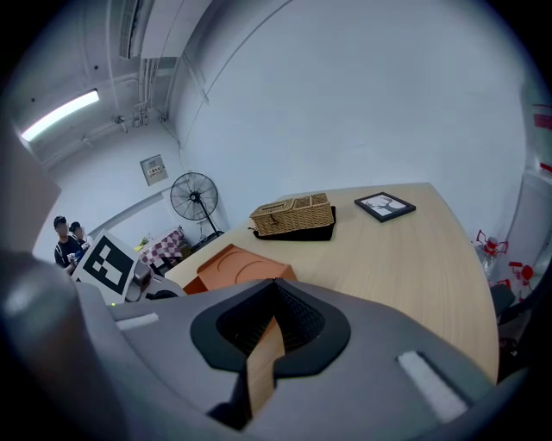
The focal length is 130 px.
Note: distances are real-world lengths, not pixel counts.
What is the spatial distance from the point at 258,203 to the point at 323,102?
42.37 inches

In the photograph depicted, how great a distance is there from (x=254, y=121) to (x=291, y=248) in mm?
1045

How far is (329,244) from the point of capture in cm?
36.0

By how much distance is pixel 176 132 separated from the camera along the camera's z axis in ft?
6.890

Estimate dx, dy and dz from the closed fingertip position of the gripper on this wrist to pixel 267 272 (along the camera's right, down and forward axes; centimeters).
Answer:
(-1.0, 5.8, 14.2)

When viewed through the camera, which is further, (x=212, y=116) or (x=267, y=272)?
(x=212, y=116)

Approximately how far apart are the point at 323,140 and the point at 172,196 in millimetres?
2138

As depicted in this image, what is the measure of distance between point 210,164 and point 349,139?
1.782 metres

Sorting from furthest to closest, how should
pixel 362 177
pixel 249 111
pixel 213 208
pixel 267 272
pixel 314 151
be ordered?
pixel 213 208 → pixel 249 111 → pixel 314 151 → pixel 362 177 → pixel 267 272

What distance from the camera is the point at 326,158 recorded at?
72.6 cm

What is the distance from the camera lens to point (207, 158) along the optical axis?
66.15 inches

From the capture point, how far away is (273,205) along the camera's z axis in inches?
21.80

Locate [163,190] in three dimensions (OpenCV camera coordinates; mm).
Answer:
(-2343, -550, 2182)

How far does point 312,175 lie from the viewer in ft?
2.773

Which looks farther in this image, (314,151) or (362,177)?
(314,151)

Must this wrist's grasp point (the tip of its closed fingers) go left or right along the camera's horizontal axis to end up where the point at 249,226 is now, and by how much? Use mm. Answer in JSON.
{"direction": "left", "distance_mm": 142}

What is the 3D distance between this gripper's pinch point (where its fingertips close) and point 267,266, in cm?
16.7

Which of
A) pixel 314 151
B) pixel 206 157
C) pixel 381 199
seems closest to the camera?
pixel 381 199

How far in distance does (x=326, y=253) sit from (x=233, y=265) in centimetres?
24.6

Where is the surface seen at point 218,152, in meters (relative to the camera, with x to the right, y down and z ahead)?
(-0.709, -0.805, 1.432)

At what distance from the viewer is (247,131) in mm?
1013

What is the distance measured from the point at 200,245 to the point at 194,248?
14.5 cm

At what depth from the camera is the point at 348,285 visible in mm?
225

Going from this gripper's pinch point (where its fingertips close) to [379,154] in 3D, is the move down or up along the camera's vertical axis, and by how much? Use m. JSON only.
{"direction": "up", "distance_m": 0.376}

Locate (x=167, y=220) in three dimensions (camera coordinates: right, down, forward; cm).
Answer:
(-227.7, 6.2, 227.2)

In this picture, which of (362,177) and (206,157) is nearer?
(362,177)

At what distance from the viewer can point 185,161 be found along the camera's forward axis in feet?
7.643
